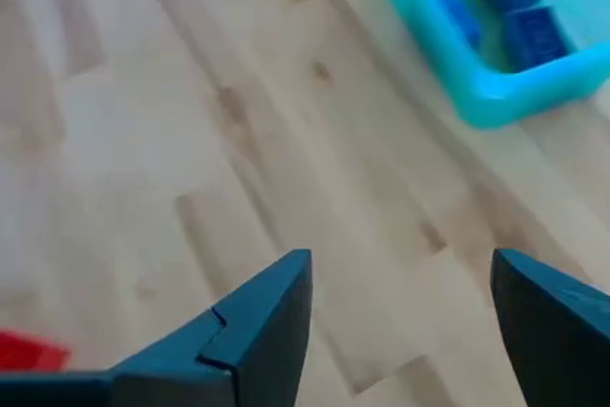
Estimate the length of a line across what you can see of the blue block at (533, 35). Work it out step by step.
Real size ≈ 3.7 cm
Opposite edges: (505, 45), (557, 28)
Size in the image = √((557 - 505)² + (45 - 28)²) = 55 px
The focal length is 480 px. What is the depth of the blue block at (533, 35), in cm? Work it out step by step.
Depth = focal length × real size / size in the image = 480 × 3.7 / 55 = 32.3 cm
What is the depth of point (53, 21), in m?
0.362
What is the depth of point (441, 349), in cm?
25.5
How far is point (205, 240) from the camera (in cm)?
28.3
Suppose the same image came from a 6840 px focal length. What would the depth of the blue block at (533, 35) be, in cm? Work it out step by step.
Depth = focal length × real size / size in the image = 6840 × 3.7 / 55 = 460.1 cm
